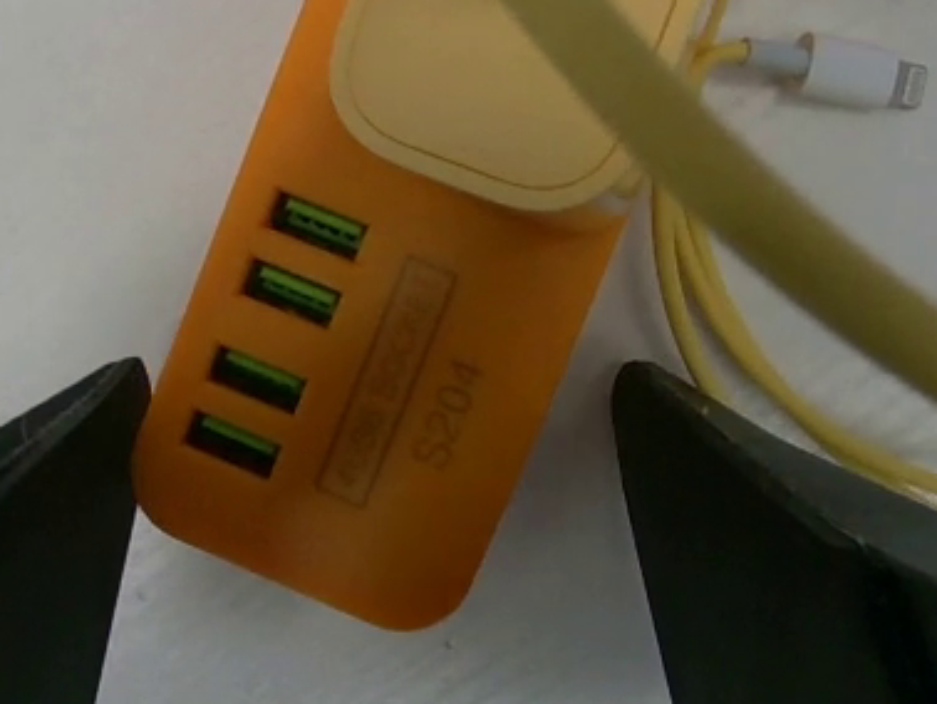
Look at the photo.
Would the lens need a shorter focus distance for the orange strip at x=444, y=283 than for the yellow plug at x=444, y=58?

no

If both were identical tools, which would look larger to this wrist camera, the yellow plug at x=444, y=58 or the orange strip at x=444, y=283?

the yellow plug

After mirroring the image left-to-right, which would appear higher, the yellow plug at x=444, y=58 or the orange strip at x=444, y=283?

the yellow plug

